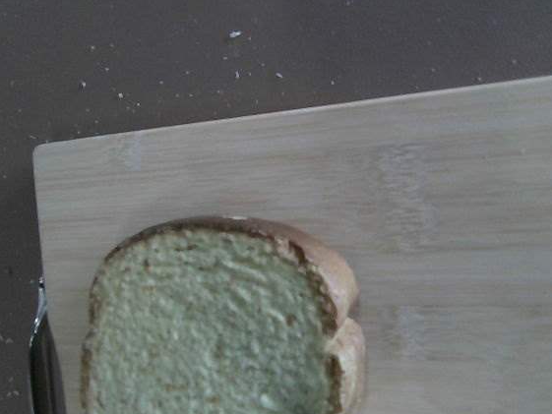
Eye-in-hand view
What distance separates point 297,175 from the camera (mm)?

171

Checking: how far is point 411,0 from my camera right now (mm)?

170

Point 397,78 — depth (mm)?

173

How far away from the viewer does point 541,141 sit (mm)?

145

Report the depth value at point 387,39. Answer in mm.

173

